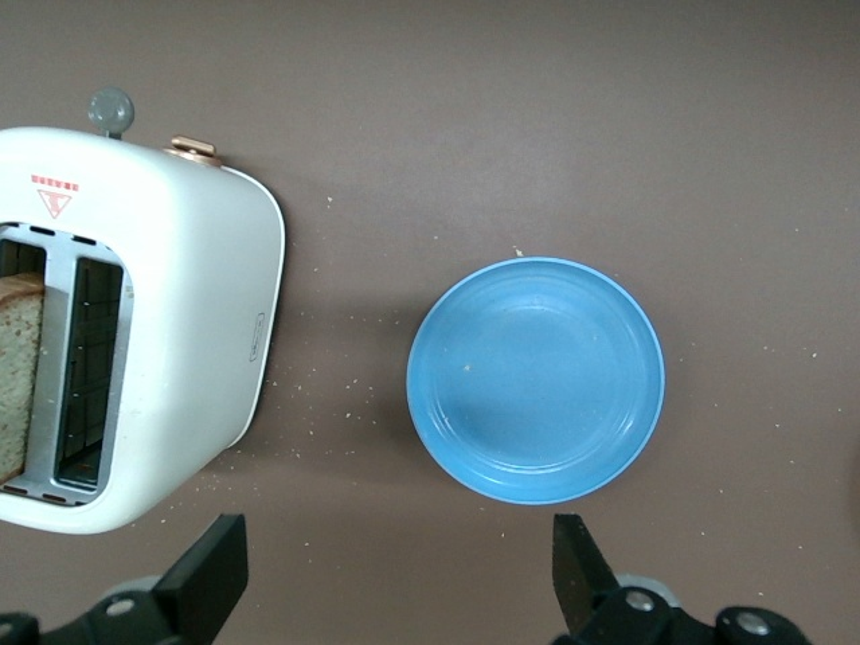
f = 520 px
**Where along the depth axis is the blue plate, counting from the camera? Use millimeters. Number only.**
422

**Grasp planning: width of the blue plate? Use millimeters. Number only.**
199

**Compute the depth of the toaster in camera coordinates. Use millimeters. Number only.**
264

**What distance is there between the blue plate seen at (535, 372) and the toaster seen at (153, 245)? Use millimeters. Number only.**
286

